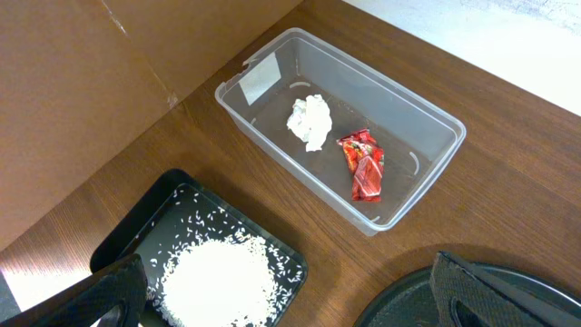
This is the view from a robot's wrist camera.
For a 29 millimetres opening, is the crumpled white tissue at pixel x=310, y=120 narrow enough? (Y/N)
N
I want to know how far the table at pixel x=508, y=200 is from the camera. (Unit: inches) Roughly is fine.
From where the picture was taken, the table at pixel x=508, y=200 is about 17 inches away.
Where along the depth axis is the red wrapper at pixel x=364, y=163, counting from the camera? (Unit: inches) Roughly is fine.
The camera is separated from the red wrapper at pixel x=364, y=163 by 17 inches.
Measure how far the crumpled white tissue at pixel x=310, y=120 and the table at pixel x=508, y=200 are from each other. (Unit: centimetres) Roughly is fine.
The crumpled white tissue at pixel x=310, y=120 and the table at pixel x=508, y=200 are 32 centimetres apart.
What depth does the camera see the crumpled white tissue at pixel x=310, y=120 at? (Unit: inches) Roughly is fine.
In camera coordinates, the crumpled white tissue at pixel x=310, y=120 has a depth of 19 inches.
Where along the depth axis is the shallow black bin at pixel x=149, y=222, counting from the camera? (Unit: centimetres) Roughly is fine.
The shallow black bin at pixel x=149, y=222 lies at roughly 46 centimetres from the camera.
